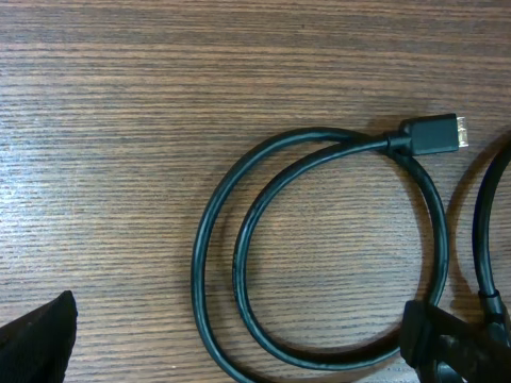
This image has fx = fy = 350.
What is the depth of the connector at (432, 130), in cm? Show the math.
True size ≈ 1.5 cm
Opposite edges: (431, 116), (435, 152)
Apparent size = √((435 − 431)² + (152 − 116)²) = 36 px
Depth = focal length × true size ÷ apparent size = 350 × 1.5 ÷ 36 = 14.6 cm
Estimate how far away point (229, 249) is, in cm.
14.5
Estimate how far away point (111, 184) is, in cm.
13.8
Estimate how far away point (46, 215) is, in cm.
13.6
